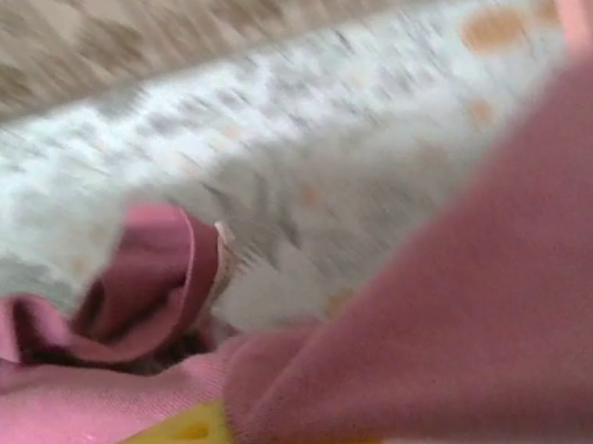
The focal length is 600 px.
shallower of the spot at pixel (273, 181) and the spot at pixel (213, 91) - the spot at pixel (273, 181)
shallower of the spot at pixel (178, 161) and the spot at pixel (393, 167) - the spot at pixel (393, 167)
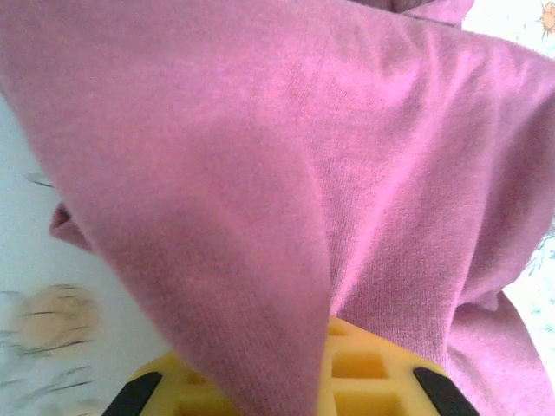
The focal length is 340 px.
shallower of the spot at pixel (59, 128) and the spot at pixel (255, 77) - the spot at pixel (59, 128)
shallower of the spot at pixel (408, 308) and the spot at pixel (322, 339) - the spot at pixel (322, 339)
